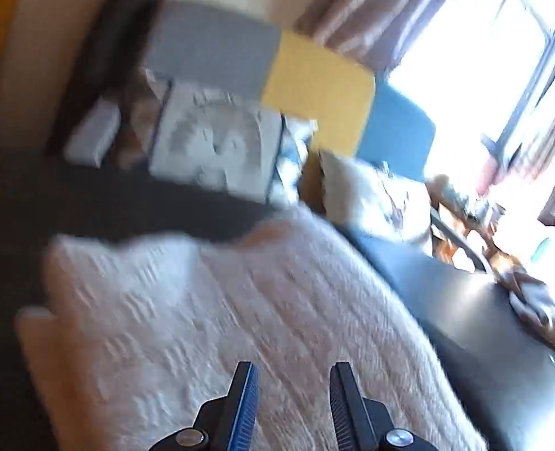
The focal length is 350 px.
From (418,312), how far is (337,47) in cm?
103.0

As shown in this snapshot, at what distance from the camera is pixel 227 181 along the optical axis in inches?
33.98

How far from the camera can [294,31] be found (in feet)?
3.724

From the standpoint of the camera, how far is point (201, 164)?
2.724ft

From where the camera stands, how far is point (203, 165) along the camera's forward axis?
833mm

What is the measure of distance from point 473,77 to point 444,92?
0.248 metres

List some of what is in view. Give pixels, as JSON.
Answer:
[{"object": "cream sweater", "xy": [211, 314]}]

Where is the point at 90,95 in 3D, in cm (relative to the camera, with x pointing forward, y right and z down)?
(83.2, -52.3, -38.4)

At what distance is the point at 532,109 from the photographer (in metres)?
1.593

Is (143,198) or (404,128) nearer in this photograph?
(143,198)

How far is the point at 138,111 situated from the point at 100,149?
27.3cm

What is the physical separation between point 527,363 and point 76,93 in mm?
1239

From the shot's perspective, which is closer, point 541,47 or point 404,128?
point 404,128

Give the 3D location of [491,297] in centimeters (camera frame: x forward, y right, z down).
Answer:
(67.0, 48.9, 14.8)

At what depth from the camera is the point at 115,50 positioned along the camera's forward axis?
818 mm

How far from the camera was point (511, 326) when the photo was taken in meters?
0.574

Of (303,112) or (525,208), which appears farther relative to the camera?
(525,208)

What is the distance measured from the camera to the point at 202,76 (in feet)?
2.910
